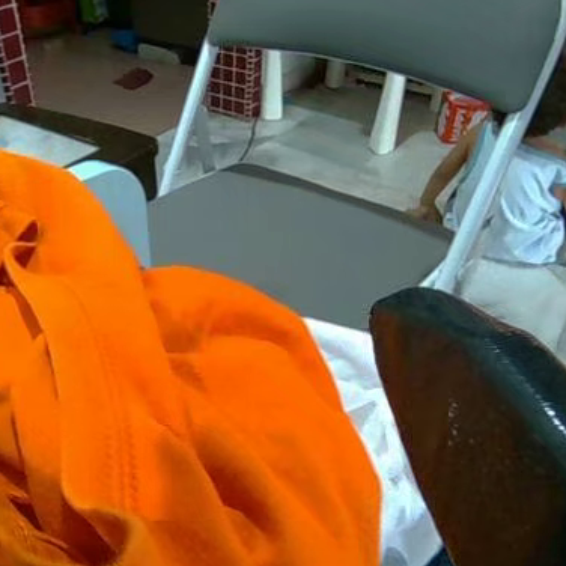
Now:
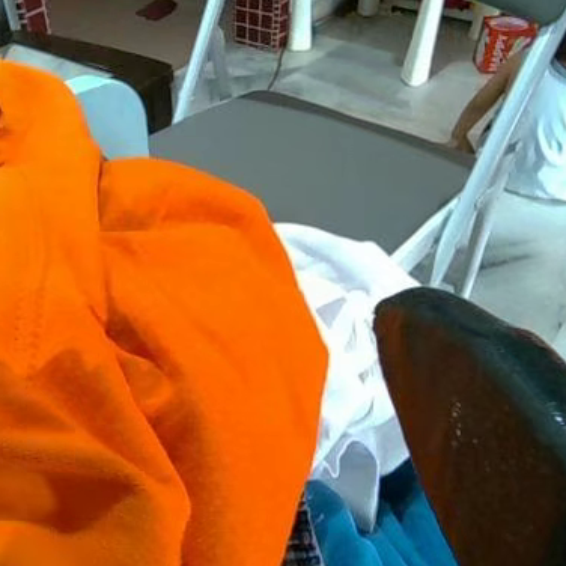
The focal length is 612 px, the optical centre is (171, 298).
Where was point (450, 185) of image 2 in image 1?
[430, 257]
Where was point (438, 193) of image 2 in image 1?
[420, 265]
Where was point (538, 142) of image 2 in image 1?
[501, 207]
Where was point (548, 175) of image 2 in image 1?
[513, 239]
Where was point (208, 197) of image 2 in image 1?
[245, 310]
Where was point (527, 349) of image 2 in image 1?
on the gripper
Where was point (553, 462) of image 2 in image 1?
on the gripper
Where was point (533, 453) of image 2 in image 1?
on the gripper
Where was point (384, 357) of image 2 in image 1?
on the gripper
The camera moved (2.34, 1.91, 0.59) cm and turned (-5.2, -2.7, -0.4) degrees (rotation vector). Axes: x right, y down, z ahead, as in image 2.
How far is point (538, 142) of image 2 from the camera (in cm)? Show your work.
Match in image 1: (501, 207)
Lens distortion: small
Corrected for the turn = (501, 207) rotated by (5.2, 2.7, 0.4) degrees = (547, 148)
Shift in x = 547 - 538 = 9 px, too small to triangulate
Estimated depth ≈ 123.5 cm
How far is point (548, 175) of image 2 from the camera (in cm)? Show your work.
Match in image 1: (513, 239)
Lens distortion: small
Corrected for the turn = (513, 239) rotated by (5.2, 2.7, 0.4) degrees = (557, 182)
Shift in x = 557 - 548 = 9 px, too small to triangulate
Estimated depth ≈ 126.3 cm
